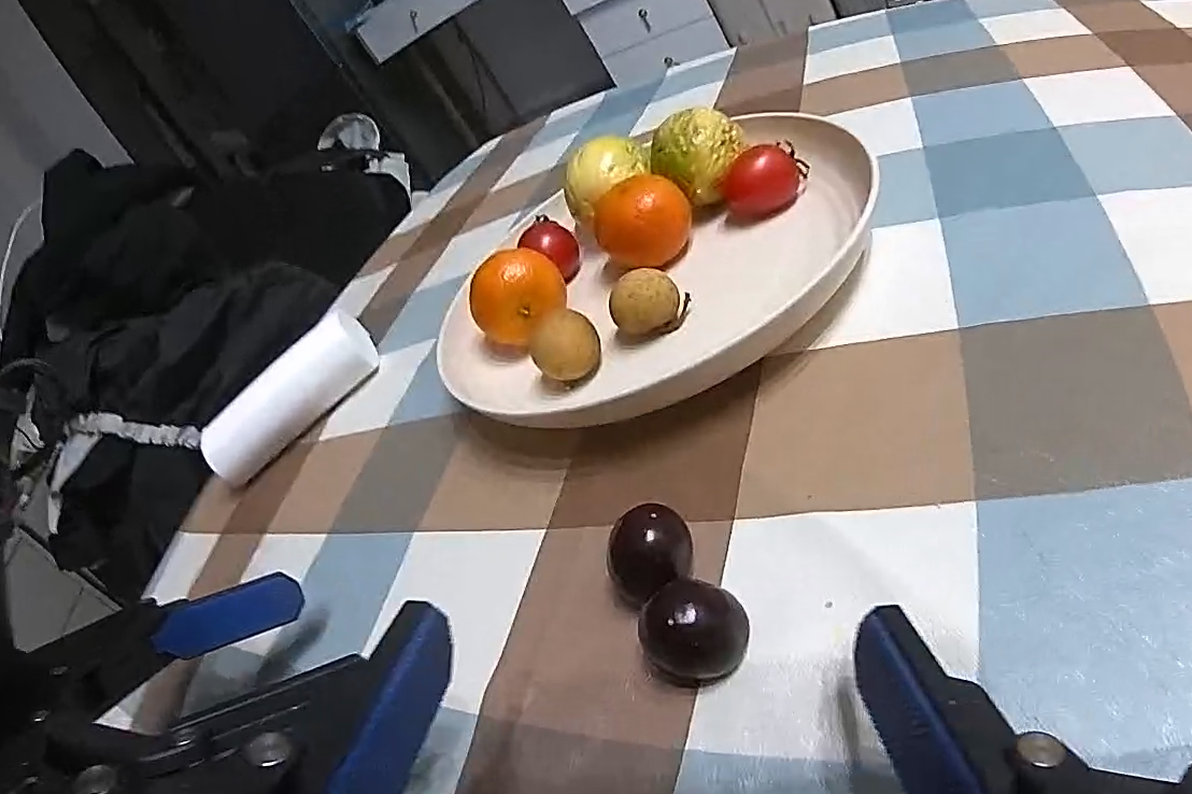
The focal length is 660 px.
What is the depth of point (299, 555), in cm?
27.8
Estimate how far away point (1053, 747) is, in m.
0.07
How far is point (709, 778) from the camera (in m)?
0.14
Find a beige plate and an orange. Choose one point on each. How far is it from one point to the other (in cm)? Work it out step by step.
Beige plate: at (754, 281), depth ≈ 24.3 cm
Orange: at (514, 286), depth ≈ 25.9 cm
Offset in the image plane ≈ 9.5 cm
Depth offset = 25.9 - 24.3 = 1.6 cm
Straight-line distance = sqrt(offset in the image plane^2 + depth offset^2) = sqrt(9.5^2 + 1.6^2) = 9.6 cm
